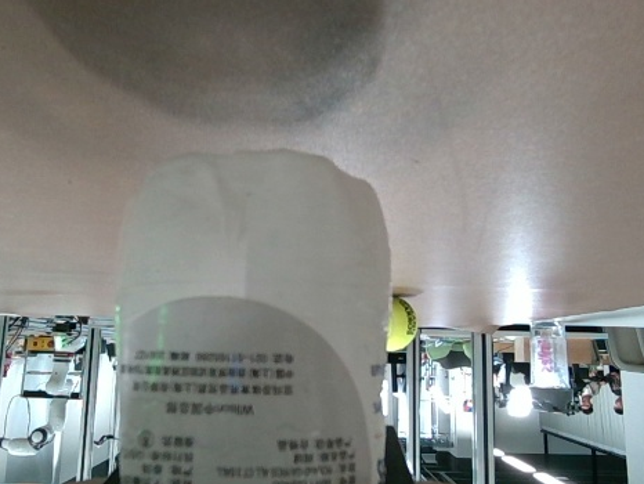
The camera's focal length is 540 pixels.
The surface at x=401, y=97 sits 5.9 in from the camera.
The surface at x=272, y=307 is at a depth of 4.1 in.
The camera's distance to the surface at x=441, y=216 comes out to 10.8 in.
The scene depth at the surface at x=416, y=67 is 5.3 in.
